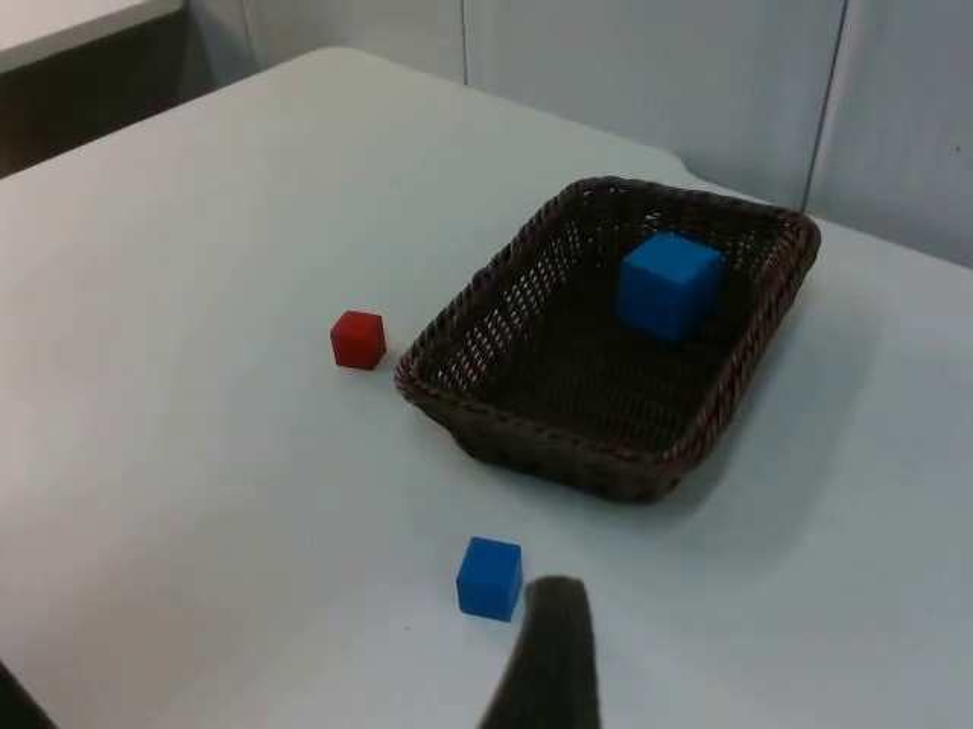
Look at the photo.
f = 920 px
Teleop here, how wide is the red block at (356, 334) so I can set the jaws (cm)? approx. 3.7 centimeters
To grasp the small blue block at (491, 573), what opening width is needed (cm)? approx. 3.3 centimeters
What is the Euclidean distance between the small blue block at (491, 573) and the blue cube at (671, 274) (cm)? approx. 24.6 centimeters
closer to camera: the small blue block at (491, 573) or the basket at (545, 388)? the small blue block
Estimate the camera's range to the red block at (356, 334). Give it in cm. approx. 64.0 centimeters
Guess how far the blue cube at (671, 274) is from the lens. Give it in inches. approx. 24.0 inches
